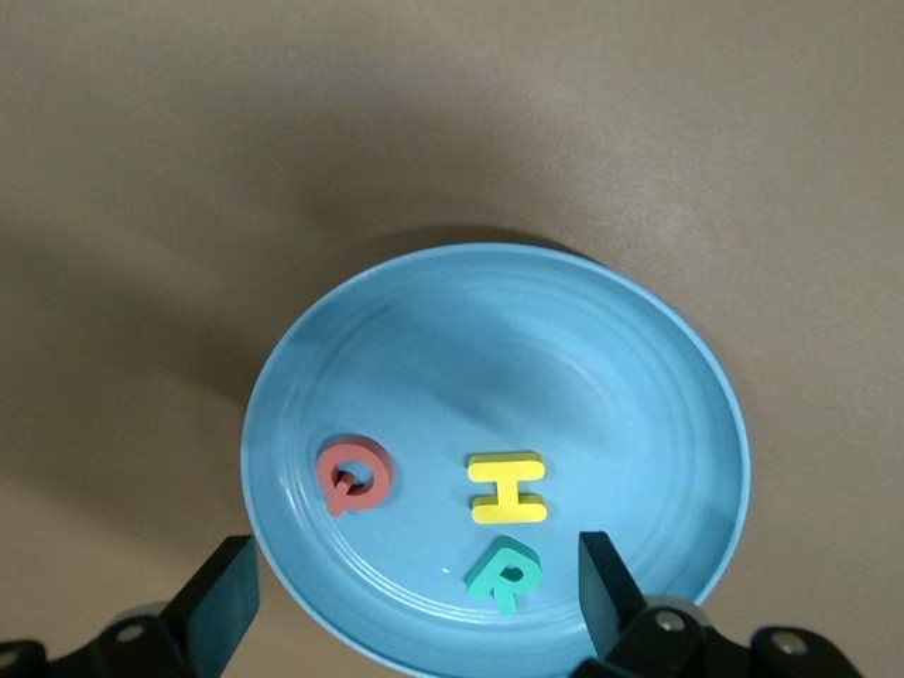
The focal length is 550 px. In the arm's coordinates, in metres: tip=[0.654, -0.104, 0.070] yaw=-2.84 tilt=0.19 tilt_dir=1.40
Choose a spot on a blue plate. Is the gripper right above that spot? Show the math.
Blue plate: pixel (449, 353)
Where the gripper would land: (442, 435)
Gap right in the picture ≈ 0.004 m
Gap up in the picture ≈ 0.036 m
Picture right, in the arm's axes = (cos(yaw), sin(yaw)) = (cos(-2.84), sin(-2.84)) = (-0.955, -0.297)
Picture up, in the arm's axes = (-sin(yaw), cos(yaw)) = (0.297, -0.955)
Move = gap right × picture right + gap up × picture up = 0.004 × (-0.955, -0.297) + 0.036 × (0.297, -0.955) = (0.007, -0.036) m
New position = tip + move = (0.654, -0.104) + (0.007, -0.036) = (0.661, -0.140) m
Length of the move = √(0.007² + (-0.036)²) = 0.037 m
Lined up (within 0.02 m)? 0.037 ≥ 0.02, so no
